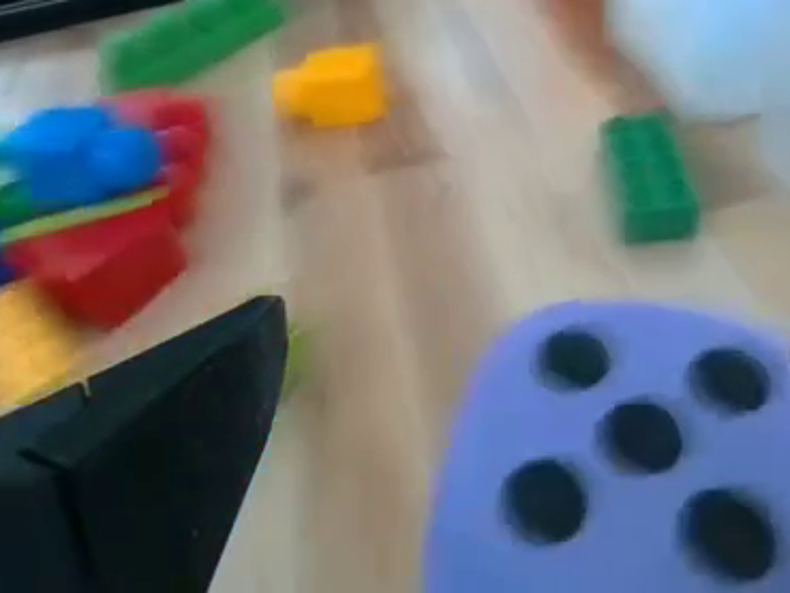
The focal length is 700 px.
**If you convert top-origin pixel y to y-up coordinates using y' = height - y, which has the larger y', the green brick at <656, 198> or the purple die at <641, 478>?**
The green brick.

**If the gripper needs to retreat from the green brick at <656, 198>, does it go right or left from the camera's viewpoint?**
Left.

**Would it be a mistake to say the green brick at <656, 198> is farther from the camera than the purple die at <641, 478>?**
No.

